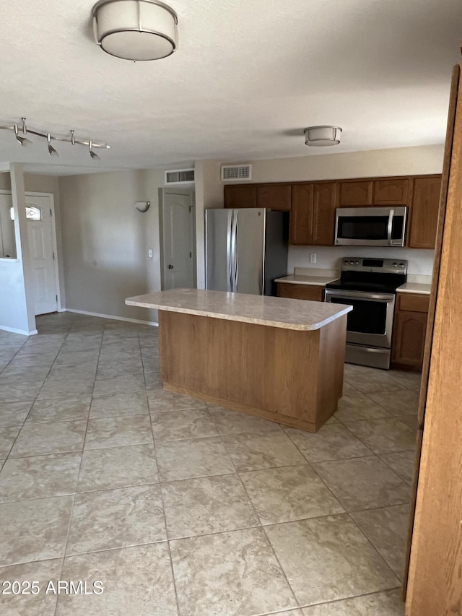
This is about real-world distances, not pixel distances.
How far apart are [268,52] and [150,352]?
373cm

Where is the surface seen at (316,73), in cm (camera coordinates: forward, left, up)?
(222, -46, 126)

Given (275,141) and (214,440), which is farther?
(275,141)

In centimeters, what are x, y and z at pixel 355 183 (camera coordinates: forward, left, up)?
(464, -140, 140)

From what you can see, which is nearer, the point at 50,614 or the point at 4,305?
the point at 50,614

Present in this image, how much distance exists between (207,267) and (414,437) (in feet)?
10.3

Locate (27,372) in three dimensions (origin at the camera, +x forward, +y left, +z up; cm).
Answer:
(438, 216, -68)

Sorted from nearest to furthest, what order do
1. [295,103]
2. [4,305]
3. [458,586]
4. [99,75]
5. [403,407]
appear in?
1. [458,586]
2. [99,75]
3. [295,103]
4. [403,407]
5. [4,305]

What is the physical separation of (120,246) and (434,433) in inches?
231

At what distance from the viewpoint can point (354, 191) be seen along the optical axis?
15.3 ft

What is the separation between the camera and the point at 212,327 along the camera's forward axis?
11.3 ft

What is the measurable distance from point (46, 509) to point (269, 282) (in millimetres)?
3390

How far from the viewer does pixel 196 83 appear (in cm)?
235

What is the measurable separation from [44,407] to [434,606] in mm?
3106

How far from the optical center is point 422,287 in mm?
4312

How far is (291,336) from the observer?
3.05 m

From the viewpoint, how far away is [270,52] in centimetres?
195

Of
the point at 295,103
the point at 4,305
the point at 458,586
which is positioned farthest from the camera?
the point at 4,305

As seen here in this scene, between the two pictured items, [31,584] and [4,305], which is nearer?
[31,584]

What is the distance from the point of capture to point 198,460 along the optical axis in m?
2.74

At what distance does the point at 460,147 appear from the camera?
127 centimetres

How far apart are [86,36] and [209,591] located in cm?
244

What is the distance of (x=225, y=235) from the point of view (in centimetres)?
504
